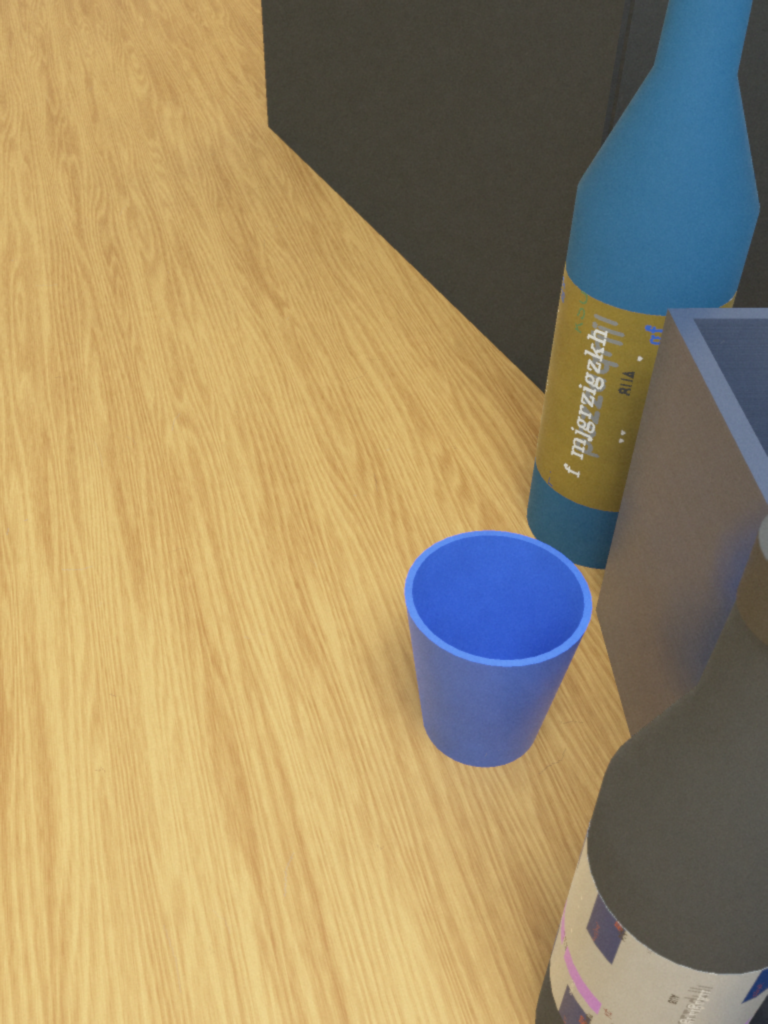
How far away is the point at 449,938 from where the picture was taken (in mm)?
366

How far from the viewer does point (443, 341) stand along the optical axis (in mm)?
679

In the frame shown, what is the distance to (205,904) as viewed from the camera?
37.4cm

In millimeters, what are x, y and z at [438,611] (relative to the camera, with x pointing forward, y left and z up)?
(425, -23, -43)

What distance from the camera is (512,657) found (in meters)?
0.445

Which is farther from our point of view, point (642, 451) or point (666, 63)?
point (642, 451)

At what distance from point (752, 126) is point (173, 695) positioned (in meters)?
0.435

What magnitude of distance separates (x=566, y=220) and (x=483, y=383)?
0.122 m

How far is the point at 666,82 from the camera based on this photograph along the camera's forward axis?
14.95 inches

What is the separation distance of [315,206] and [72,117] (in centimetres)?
31.6

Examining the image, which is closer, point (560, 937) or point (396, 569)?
point (560, 937)

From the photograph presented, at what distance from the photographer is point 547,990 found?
1.056 feet

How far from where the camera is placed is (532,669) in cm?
36.6

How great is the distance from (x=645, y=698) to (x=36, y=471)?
14.08 inches

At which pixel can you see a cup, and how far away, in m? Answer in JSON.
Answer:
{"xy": [498, 620], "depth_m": 0.438}

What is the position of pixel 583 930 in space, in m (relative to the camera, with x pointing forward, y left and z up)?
(0.275, -0.056, -0.117)

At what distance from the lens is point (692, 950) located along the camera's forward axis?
24.0 centimetres

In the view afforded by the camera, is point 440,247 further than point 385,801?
Yes
